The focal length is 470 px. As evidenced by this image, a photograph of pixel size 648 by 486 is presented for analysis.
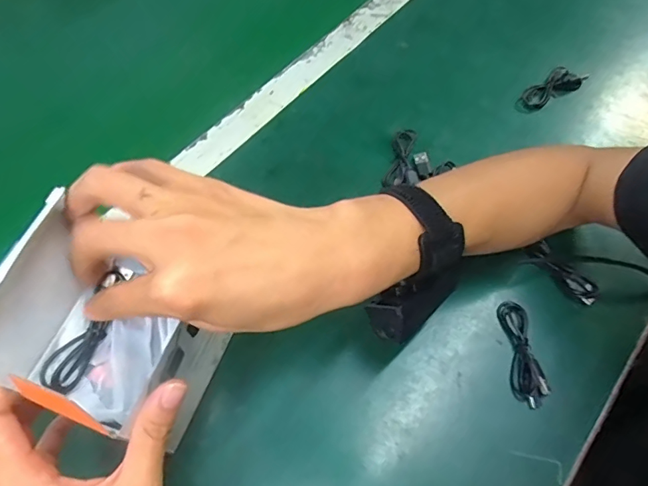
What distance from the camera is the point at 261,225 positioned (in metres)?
0.243

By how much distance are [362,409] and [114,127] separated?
2.535 feet

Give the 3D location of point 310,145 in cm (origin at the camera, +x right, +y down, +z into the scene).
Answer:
(-1.4, -9.9, 47.2)

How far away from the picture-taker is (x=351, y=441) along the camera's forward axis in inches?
13.51

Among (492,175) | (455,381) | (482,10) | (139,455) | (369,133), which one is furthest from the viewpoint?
(482,10)

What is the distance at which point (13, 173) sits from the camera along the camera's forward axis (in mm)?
804

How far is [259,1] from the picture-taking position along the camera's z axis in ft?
3.308

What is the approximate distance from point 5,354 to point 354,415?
0.228 m

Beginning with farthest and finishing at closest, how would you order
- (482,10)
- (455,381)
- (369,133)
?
1. (482,10)
2. (369,133)
3. (455,381)

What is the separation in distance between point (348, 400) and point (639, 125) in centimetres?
41.1

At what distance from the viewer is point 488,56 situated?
0.520 meters

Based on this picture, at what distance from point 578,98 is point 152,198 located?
0.466 metres

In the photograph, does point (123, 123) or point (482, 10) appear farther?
point (123, 123)

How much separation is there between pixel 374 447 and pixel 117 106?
31.78 inches

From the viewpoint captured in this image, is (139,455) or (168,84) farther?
(168,84)

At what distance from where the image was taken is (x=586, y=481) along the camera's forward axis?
0.359 meters

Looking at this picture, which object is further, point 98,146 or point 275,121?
point 98,146

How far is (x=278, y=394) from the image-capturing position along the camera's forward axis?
35.2 centimetres

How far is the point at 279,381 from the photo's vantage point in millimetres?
355

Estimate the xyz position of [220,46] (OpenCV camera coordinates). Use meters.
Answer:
(-0.218, -0.417, 0.990)

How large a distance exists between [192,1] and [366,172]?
67.3cm

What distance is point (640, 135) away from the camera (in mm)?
478

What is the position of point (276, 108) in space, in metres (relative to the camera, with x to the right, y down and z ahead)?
(-0.051, -0.145, 0.502)
